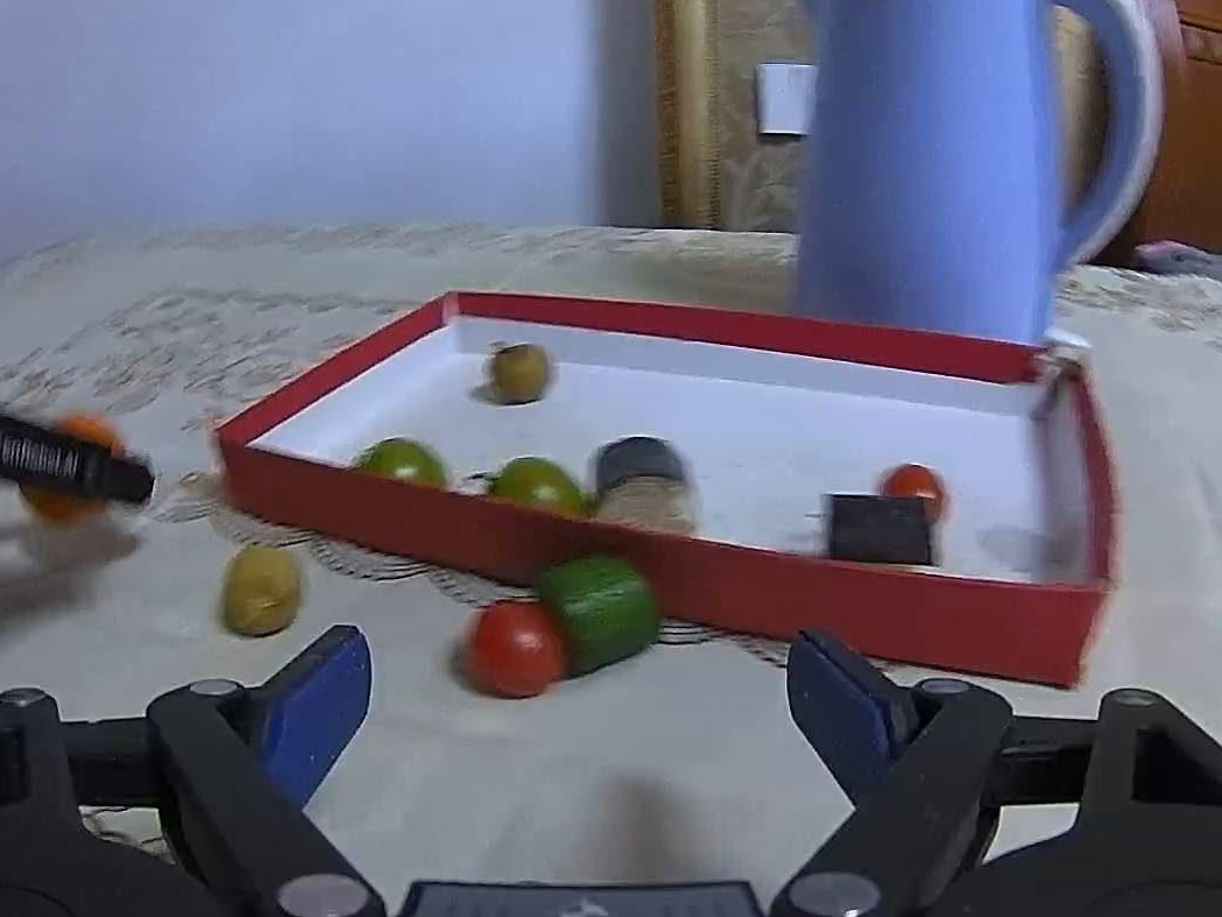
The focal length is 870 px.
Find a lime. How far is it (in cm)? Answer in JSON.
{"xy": [398, 458], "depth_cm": 30.1}
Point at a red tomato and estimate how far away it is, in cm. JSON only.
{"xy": [515, 647], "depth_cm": 22.7}
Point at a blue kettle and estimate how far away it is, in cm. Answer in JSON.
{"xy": [929, 195], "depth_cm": 40.1}
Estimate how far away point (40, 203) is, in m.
1.211
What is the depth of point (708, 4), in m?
0.967
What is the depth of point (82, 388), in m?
0.467
